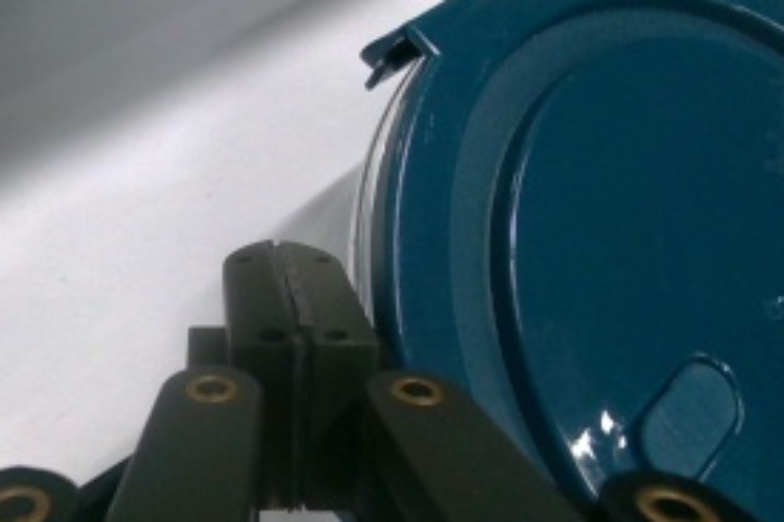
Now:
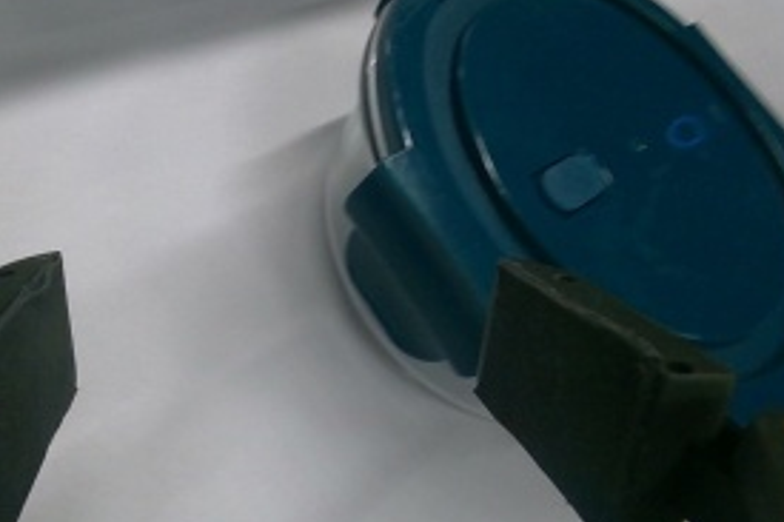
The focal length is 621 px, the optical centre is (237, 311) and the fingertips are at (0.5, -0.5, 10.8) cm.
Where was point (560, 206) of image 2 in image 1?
[673, 475]
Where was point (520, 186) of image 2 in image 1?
[610, 466]
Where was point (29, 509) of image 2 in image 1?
out of view
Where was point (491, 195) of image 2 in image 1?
[569, 496]
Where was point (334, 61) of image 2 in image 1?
[326, 95]
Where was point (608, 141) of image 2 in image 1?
[735, 313]
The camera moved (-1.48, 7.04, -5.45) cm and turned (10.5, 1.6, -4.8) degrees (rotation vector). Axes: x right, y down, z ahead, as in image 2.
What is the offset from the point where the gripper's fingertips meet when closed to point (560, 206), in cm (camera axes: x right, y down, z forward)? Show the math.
Same point in image 1: (673, 475)
Lens distortion: small
Corrected for the turn = (673, 475) rotated by (-10.5, -1.6, 4.8) degrees = (658, 638)
Parallax in y = 638 - 206 = 432 px
Pixels from centre = 638 - 311 = 327 px
Depth = (focal length * move down - pixels from centre * move ahead) / parallax = (621 * 7.04 - 327 * (-5.45)) / 432 = (4371.84 - (-1782.15)) / 432 = 6153.99 / 432 = 14.2 cm
Right of the camera = (x - centre x) * depth / focal length = (560 - 237) * 14.2 / 621 = 7.4 cm
Down from the camera = (y - centre y) * depth / focal length = (206 - 311) * 14.2 / 621 = -2.4 cm
Offset = (right, down, depth) - fingertips = (7.4, -2.4, 14.2) - (0.5, -0.5, 10.8) = (6.9, -1.9, 3.4) cm
Between the fingers? no
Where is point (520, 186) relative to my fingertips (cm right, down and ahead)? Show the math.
Same point in image 1: (610, 466)
Lens distortion: small
Corrected for the turn = (610, 466) rotated by (-10.5, -1.6, 4.8) degrees = (592, 623)
Parallax in y = 623 - 186 = 437 px
Pixels from centre = 623 - 311 = 312 px
Depth = (focal length * move down - pixels from centre * move ahead) / parallax = (621 * 7.04 - 312 * (-5.45)) / 437 = (4371.84 - (-1700.4)) / 437 = 6072.24 / 437 = 13.9 cm
Right of the camera = (x - centre x) * depth / focal length = (520 - 237) * 13.9 / 621 = 6.3 cm
Down from the camera = (y - centre y) * depth / focal length = (186 - 311) * 13.9 / 621 = -2.8 cm
Offset = (right, down, depth) - fingertips = (6.3, -2.8, 13.9) - (0.5, -0.5, 10.8) = (5.8, -2.3, 3.1) cm
Between the fingers? no
